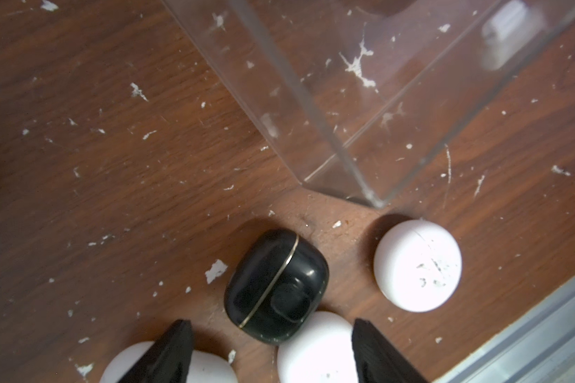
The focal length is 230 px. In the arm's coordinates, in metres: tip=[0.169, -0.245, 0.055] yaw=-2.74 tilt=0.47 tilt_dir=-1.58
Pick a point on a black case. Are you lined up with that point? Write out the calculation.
Black case: pixel (277, 287)
Spot straight below the gripper: (261, 297)
Offset right in the image ≈ 0.007 m
Offset up in the image ≈ 0.004 m
Image right, in the arm's axes = (cos(yaw), sin(yaw)) = (cos(-2.74), sin(-2.74)) = (-0.920, -0.391)
Image up, in the arm's axes = (-sin(yaw), cos(yaw)) = (0.391, -0.920)
Move = offset right × image right + offset up × image up = 0.007 × (-0.920, -0.391) + 0.004 × (0.391, -0.920) = (-0.005, -0.006) m
Goal = tip + move = (0.169, -0.245) + (-0.005, -0.006) = (0.164, -0.251) m
Distance to move = √((-0.005)² + (-0.006)²) = 0.008 m
Lined up (within 0.02 m)? 0.008 < 0.02, so yes
